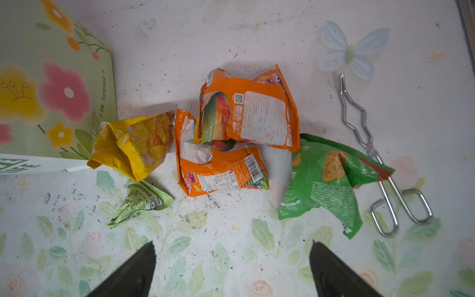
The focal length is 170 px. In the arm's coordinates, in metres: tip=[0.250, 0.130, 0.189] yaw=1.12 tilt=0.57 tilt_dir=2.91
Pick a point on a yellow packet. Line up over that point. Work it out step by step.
Yellow packet: at (132, 142)
Going straight down, the gripper lands at: (246, 200)
Offset right in the picture ≈ -0.118 m
Offset up in the picture ≈ 0.073 m
Picture right, in the arm's axes = (cos(yaw), sin(yaw)) = (cos(1.12), sin(1.12)) = (0.436, 0.900)
Picture up, in the arm's axes = (-sin(yaw), cos(yaw)) = (-0.900, 0.436)
Move = offset right · picture right + offset up · picture up = -0.118 · (0.436, 0.900) + 0.073 · (-0.900, 0.436) = (-0.117, -0.074) m
New position = tip + move = (0.250, 0.130) + (-0.117, -0.074) = (0.133, 0.056) m
Length of the move = √((-0.117)² + (-0.074)²) = 0.138 m
Already lined up (within 0.02 m)? 0.138 ≥ 0.02, so no
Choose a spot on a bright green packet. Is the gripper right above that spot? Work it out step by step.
Bright green packet: at (146, 198)
Going straight down, the gripper lands at: (246, 200)
Offset right in the picture ≈ -0.153 m
Offset up in the picture ≈ 0.005 m
Picture right, in the arm's axes = (cos(yaw), sin(yaw)) = (cos(1.12), sin(1.12)) = (0.436, 0.900)
Picture up, in the arm's axes = (-sin(yaw), cos(yaw)) = (-0.900, 0.436)
Move = offset right · picture right + offset up · picture up = -0.153 · (0.436, 0.900) + 0.005 · (-0.900, 0.436) = (-0.071, -0.136) m
New position = tip + move = (0.250, 0.130) + (-0.071, -0.136) = (0.179, -0.006) m
Length of the move = √((-0.071)² + (-0.136)²) = 0.153 m
Lined up (within 0.02 m)? 0.153 ≥ 0.02, so no
